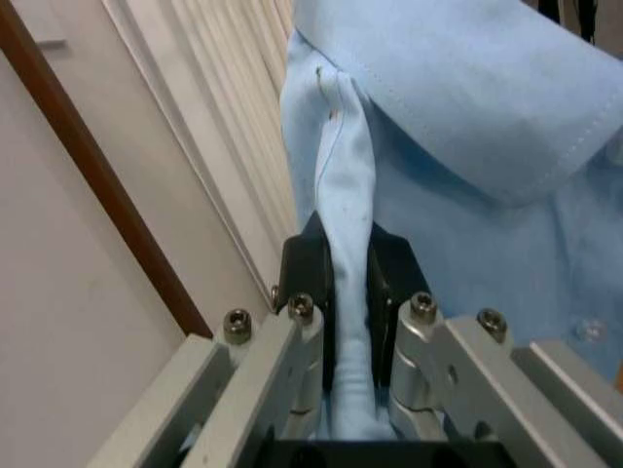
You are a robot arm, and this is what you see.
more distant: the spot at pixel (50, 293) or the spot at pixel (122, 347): spot at pixel (122, 347)
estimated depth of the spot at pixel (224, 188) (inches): 41.5
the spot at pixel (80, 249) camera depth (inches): 24.4
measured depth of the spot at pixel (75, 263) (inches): 23.6
